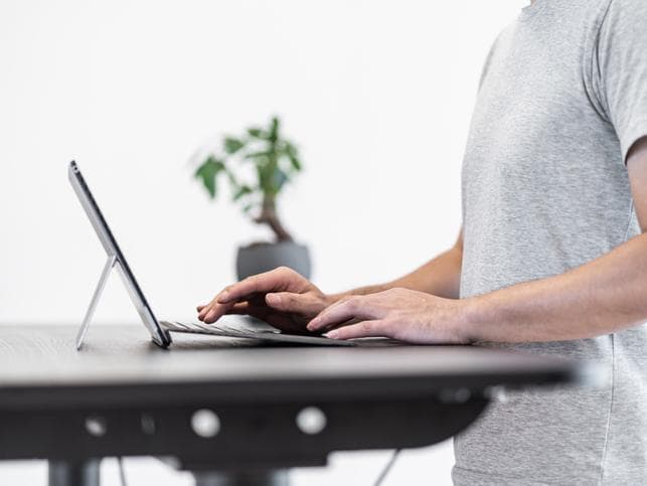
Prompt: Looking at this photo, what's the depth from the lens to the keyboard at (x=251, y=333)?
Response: about 49 in

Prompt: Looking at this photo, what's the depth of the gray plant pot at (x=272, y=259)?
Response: about 102 in

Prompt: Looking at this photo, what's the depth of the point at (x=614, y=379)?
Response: about 52 in

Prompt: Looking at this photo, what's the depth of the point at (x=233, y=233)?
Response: about 119 in

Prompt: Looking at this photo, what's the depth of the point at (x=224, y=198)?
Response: about 118 in

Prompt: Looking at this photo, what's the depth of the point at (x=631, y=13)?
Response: about 50 in

